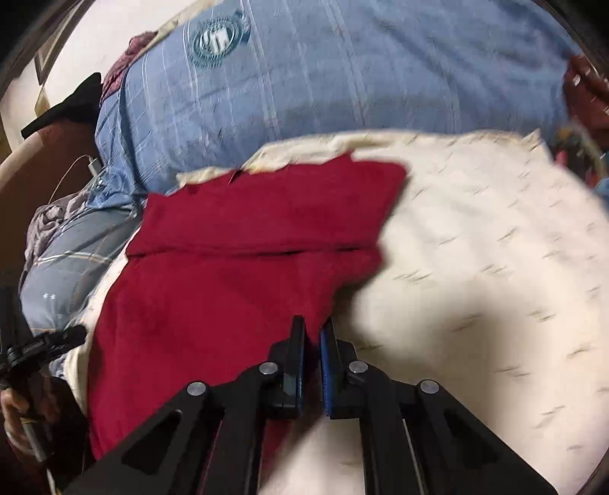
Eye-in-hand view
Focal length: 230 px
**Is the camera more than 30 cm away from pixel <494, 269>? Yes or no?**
No.

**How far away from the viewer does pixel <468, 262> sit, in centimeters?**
The camera is 16.3 cm from pixel <468, 262>.

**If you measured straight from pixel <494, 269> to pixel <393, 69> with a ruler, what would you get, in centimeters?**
Looks like 33.7 cm.

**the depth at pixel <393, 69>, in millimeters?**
Looks like 268 mm.

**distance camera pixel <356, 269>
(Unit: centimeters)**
The camera is 17.8 cm from pixel <356, 269>.

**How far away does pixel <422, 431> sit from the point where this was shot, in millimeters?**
About 53 mm from the camera.

